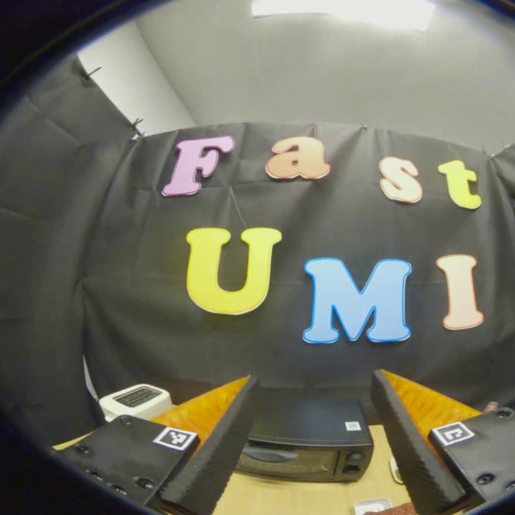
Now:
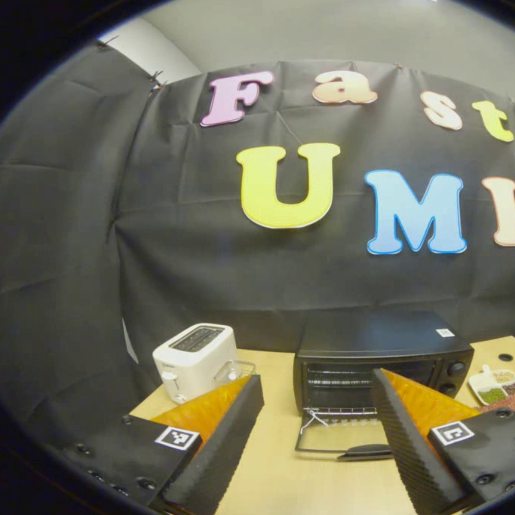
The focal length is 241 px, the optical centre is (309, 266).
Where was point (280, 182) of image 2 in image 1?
[222, 268]
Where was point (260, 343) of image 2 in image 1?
hidden
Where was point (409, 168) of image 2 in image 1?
[354, 253]
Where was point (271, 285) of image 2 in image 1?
[208, 361]
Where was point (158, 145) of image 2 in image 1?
[124, 209]
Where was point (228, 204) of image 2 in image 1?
[176, 283]
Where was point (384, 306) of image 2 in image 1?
[317, 389]
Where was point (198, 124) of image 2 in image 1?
[160, 193]
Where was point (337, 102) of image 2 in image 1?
[288, 177]
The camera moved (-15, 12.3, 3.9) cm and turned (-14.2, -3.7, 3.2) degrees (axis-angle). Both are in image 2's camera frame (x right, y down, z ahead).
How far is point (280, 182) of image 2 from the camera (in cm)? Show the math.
Same point in image 1: (222, 268)
Lens distortion: too large to triangulate
Estimated depth ≈ 73.3 cm
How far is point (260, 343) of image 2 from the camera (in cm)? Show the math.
Same point in image 1: hidden, so can't triangulate
Estimated depth ≈ 76.9 cm
